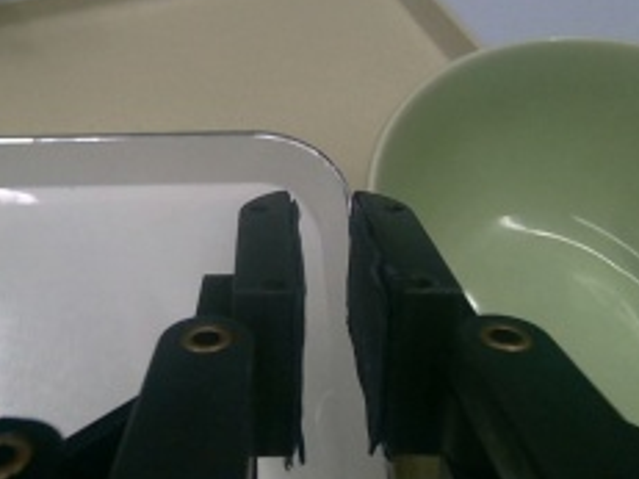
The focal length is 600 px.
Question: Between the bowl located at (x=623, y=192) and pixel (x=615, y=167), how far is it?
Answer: ~0.009 m.

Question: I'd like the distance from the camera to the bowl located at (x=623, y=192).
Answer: ~0.193 m.

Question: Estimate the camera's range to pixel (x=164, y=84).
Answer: ~0.238 m.

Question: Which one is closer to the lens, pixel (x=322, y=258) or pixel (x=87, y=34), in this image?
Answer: Pixel (x=322, y=258).

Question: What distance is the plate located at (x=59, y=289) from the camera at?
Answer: ~0.180 m.

